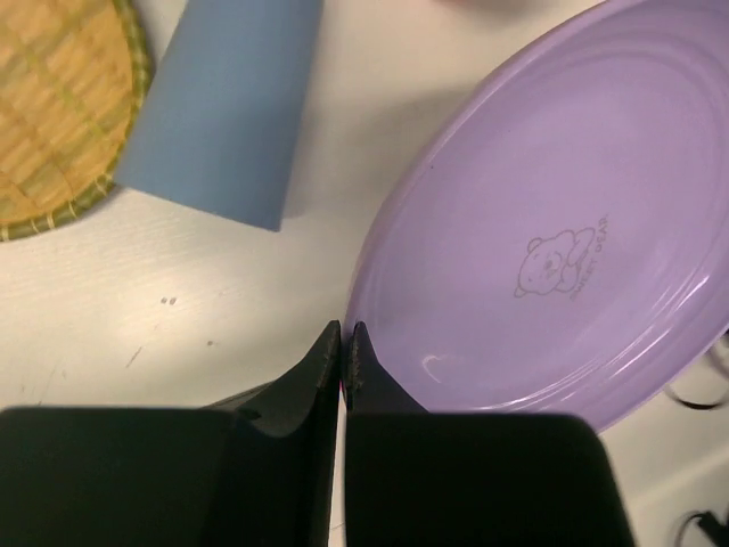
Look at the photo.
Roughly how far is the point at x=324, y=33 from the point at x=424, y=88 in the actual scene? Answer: 0.076 meters
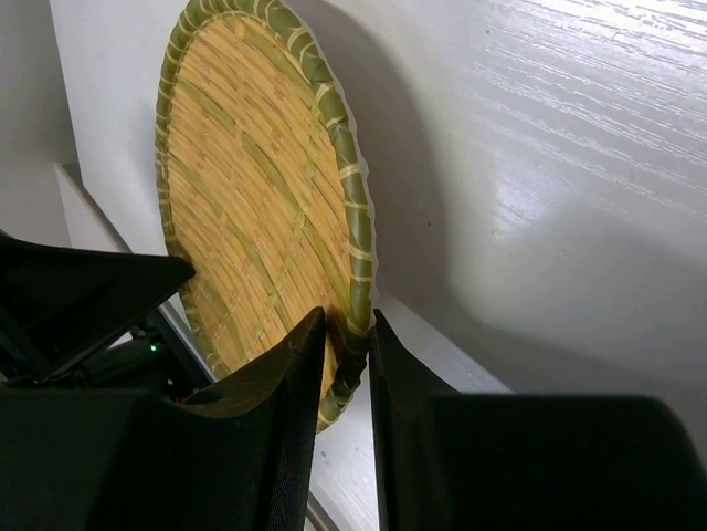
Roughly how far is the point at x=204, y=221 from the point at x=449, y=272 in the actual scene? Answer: 0.132 meters
